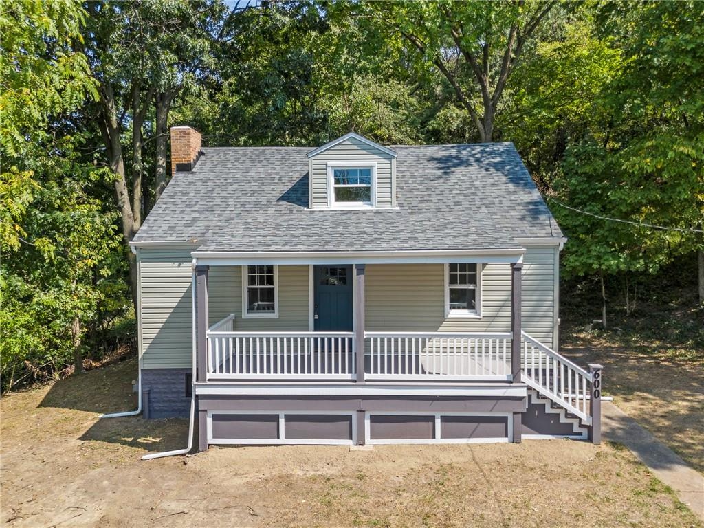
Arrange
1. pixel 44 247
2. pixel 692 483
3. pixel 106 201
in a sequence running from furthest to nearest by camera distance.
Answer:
pixel 106 201 > pixel 44 247 > pixel 692 483

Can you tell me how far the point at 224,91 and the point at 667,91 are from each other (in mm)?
15376

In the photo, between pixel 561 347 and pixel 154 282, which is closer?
pixel 154 282

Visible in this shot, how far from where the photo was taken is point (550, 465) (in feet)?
25.4

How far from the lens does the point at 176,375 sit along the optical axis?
10.9 m

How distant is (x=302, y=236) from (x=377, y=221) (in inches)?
78.4

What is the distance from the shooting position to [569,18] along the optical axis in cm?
2336

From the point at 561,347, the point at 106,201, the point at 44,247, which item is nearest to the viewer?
the point at 44,247

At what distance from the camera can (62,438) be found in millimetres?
9781

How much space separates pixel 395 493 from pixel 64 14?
41.2 ft

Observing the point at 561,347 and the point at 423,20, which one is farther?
the point at 423,20

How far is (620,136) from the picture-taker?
18.9 m

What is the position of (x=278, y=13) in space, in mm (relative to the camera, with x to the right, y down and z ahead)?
(-2901, -9837, 17609)

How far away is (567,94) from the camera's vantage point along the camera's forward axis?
1984cm

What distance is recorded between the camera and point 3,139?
9531mm

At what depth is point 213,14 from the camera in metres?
17.4

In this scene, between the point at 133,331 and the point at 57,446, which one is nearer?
the point at 57,446

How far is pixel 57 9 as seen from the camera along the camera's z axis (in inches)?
386

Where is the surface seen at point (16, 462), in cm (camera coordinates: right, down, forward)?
(-646, 382, 865)

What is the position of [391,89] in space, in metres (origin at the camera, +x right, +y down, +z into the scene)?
(1.95, -8.58, 22.08)

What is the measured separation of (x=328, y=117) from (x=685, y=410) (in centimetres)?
1559

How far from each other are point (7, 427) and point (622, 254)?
17923 millimetres

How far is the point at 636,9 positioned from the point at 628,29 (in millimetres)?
2958
